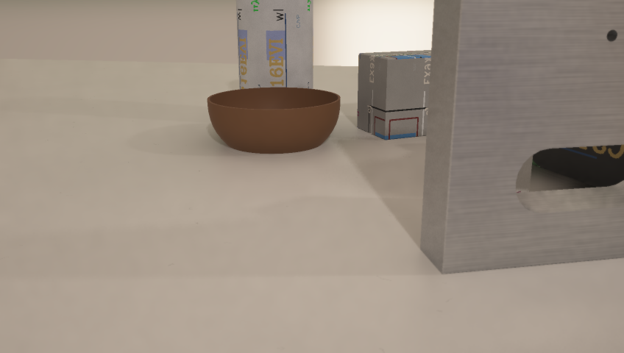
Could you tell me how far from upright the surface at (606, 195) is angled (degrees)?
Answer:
approximately 90°
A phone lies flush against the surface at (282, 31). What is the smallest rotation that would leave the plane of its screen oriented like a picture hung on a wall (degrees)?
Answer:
approximately 0°
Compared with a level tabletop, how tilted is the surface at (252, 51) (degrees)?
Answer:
approximately 90°
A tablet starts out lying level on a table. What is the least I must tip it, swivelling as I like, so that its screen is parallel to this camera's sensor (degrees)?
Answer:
approximately 73°
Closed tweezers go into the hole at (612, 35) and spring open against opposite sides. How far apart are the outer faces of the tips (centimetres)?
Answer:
approximately 0.4 centimetres
